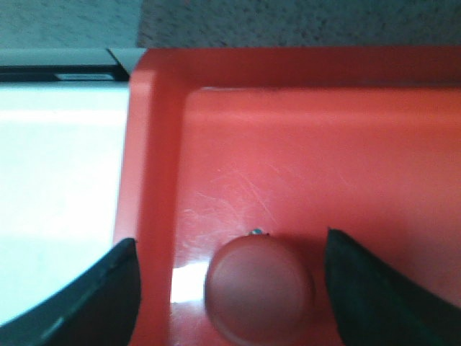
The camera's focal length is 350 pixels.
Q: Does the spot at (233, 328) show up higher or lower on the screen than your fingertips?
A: In the camera image, the spot at (233, 328) appears lower than the fingertips.
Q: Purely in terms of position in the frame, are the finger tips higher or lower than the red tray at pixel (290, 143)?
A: The finger tips are lower in the frame.
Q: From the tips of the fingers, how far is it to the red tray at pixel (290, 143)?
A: 104 millimetres, roughly.
